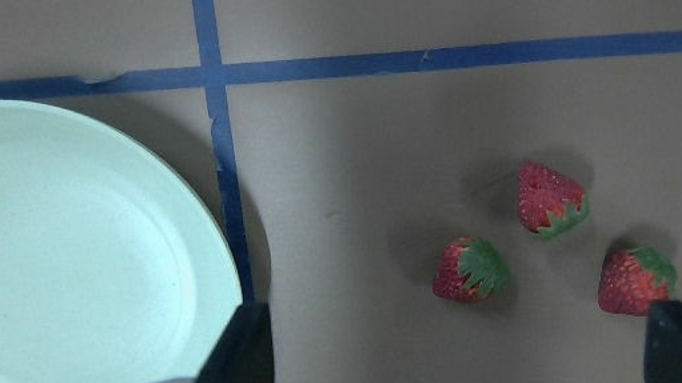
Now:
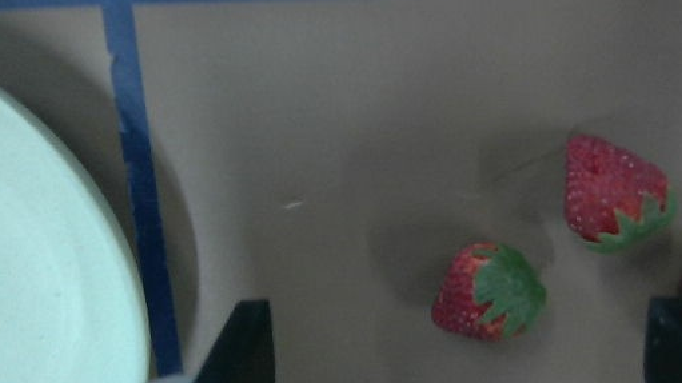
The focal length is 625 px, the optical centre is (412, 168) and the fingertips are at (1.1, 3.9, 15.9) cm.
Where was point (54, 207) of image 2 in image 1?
[173, 223]
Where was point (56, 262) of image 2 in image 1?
[174, 261]
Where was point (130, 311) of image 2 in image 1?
[229, 292]
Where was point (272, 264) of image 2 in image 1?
[321, 258]
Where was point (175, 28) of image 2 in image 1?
[254, 100]
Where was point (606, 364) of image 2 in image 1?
[555, 320]
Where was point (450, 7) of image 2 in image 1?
[436, 80]
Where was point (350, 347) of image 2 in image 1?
[376, 314]
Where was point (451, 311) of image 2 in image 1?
[444, 283]
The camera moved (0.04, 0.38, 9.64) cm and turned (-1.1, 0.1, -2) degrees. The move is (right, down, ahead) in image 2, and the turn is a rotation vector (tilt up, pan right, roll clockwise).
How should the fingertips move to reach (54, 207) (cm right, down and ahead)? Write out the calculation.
Same point in image 1: (173, 223)
Lens distortion: small
Corrected for the turn = (173, 223) rotated by (1.1, -0.1, 2) degrees = (171, 203)
Parallax in x = 171 - 54 = 117 px
Pixels from centre = 171 - 412 = -241 px
Depth = (focal length × move right - pixels from centre × move ahead) / parallax = (625 × 0.04 - (-241) × 9.64) / 117 = (25 - (-2323.24)) / 117 = 2348.24 / 117 = 20.1 cm
Right of the camera = (x - centre x) × depth / focal length = (54 - 412) × 20.1 / 625 = -11.5 cm
Down from the camera = (y - centre y) × depth / focal length = (207 - 168) × 20.1 / 625 = 1.3 cm
From the fingertips = (right, down, depth) - fingertips = (-11.5, 1.3, 20.1) - (1.1, 3.9, 15.9) = (-12.6, -2.6, 4.2) cm
If I closed now, would that point be between the fingertips? no
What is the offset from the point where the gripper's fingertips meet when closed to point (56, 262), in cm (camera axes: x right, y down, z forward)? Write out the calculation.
Same point in image 1: (174, 261)
Lens distortion: small
Corrected for the turn = (174, 261) rotated by (1.1, -0.1, 2) degrees = (170, 240)
Parallax in x = 170 - 56 = 114 px
Pixels from centre = 170 - 412 = -242 px
Depth = (focal length × move right - pixels from centre × move ahead) / parallax = (625 × 0.04 - (-242) × 9.64) / 114 = (25 - (-2332.88)) / 114 = 2357.88 / 114 = 20.7 cm
Right of the camera = (x - centre x) × depth / focal length = (56 - 412) × 20.7 / 625 = -11.8 cm
Down from the camera = (y - centre y) × depth / focal length = (262 - 168) × 20.7 / 625 = 3.1 cm
From the fingertips = (right, down, depth) - fingertips = (-11.8, 3.1, 20.7) - (1.1, 3.9, 15.9) = (-12.9, -0.8, 4.8) cm
If I closed now, would that point be between the fingertips? no
